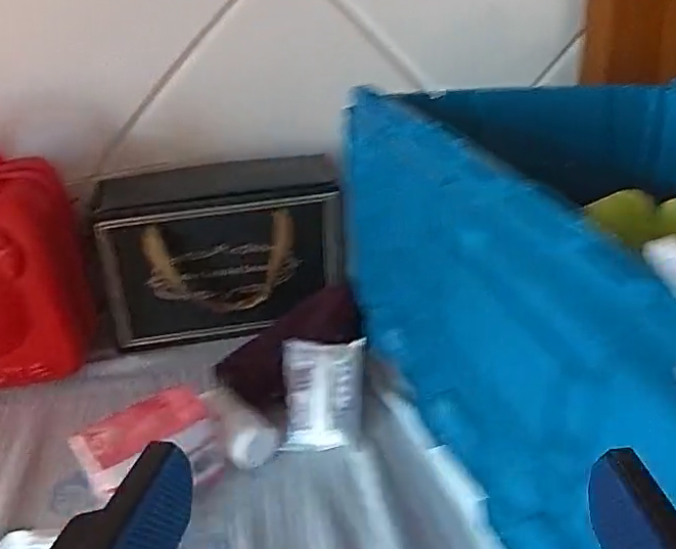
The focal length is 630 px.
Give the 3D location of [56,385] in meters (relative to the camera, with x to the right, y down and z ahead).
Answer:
(-0.282, 0.110, 0.575)

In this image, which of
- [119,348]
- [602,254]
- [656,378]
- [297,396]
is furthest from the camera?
[119,348]

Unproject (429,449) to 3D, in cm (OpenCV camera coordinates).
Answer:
(7.4, 14.4, 49.8)

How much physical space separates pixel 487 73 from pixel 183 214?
17.18 inches

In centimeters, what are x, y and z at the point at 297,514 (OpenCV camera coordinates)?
(-3.3, 18.1, 44.9)

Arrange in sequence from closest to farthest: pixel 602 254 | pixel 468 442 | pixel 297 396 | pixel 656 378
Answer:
pixel 656 378, pixel 602 254, pixel 468 442, pixel 297 396

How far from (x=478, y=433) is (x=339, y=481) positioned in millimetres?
137

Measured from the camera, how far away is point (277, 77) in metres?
0.668

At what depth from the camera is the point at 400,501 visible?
0.452 m

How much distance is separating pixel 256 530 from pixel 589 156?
17.74 inches

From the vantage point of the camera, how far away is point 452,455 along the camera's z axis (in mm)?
467

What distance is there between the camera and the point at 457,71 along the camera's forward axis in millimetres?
746

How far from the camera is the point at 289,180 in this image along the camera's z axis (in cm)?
60.5

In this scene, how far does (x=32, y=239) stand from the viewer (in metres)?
0.475

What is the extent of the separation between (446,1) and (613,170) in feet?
0.956

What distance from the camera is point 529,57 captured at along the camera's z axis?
2.539 ft

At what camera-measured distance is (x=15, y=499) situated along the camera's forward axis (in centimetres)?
45.0

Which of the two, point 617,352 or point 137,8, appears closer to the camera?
point 617,352

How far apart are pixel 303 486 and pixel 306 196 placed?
0.267 metres

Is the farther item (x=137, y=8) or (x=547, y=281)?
(x=137, y=8)

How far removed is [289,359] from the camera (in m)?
0.542

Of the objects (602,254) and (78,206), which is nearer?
(602,254)

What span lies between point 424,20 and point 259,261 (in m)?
0.352
